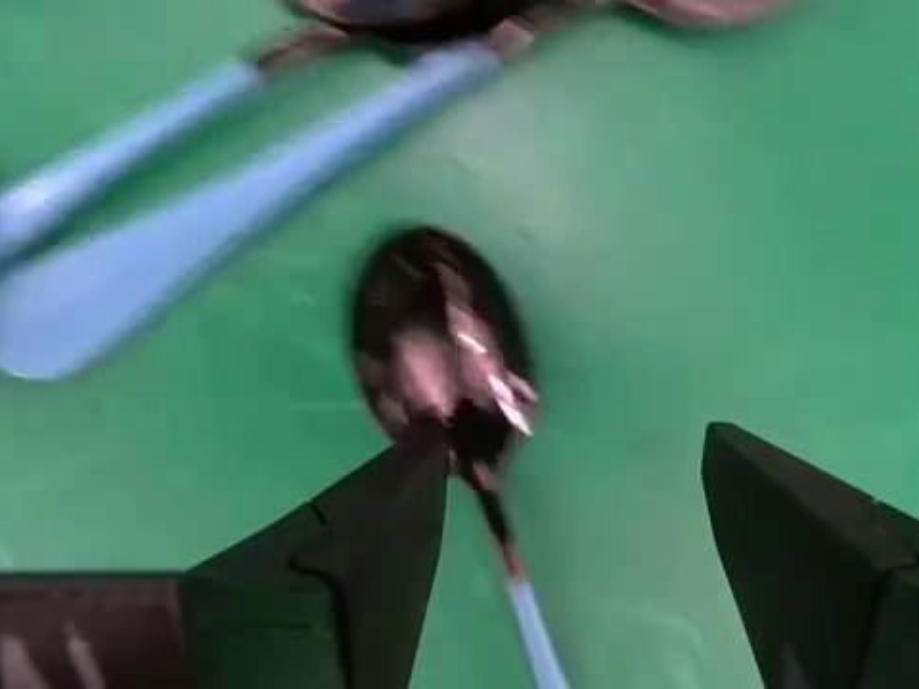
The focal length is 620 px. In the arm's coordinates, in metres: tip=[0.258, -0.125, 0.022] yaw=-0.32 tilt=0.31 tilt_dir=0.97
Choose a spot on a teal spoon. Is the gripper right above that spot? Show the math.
Teal spoon: pixel (445, 364)
Spot straight below the gripper: (544, 422)
Offset right in the picture ≈ -0.022 m
Offset up in the picture ≈ 0.015 m
Picture right, in the arm's axes = (cos(yaw), sin(yaw)) = (cos(-0.32), sin(-0.32)) = (0.949, -0.315)
Picture up, in the arm's axes = (-sin(yaw), cos(yaw)) = (0.315, 0.949)
Move = offset right × picture right + offset up × picture up = -0.022 × (0.949, -0.315) + 0.015 × (0.315, 0.949) = (-0.016, 0.021) m
Goal = tip + move = (0.258, -0.125) + (-0.016, 0.021) = (0.242, -0.104) m
Length of the move = √((-0.016)² + 0.021²) = 0.026 m
Lined up (within 0.02 m)? 0.026 ≥ 0.02, so no
